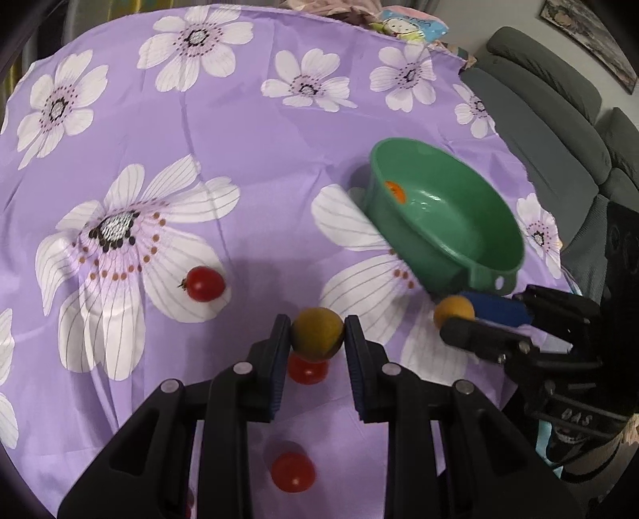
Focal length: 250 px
Q: How far is point (348, 146) beyond point (310, 258) as seen from the camera? In mm, please.
A: 140
Q: I'm trying to tell which is farther from the camera, the round brownish-yellow fruit at (317, 333) or point (168, 162).
A: point (168, 162)
Q: Ranking point (384, 142) and point (345, 458) by distance from the camera, which comes out farther?
A: point (384, 142)
Q: Point (255, 161) is further than point (409, 329) by how much? In mm, please.
A: 90
